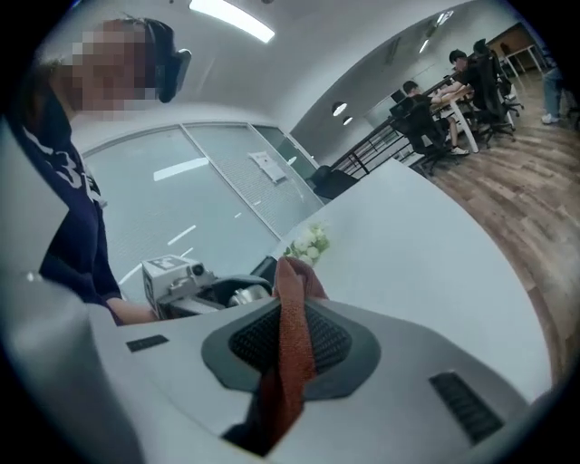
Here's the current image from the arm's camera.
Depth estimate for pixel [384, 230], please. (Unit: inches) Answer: roughly 10.7 inches
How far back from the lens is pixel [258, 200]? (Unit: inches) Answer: roughly 50.7 inches
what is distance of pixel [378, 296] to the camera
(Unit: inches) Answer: roughly 6.7 inches
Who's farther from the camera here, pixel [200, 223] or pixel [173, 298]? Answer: pixel [200, 223]
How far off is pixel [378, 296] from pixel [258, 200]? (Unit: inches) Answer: roughly 50.0 inches
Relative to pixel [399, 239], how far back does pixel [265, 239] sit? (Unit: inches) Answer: roughly 37.1 inches
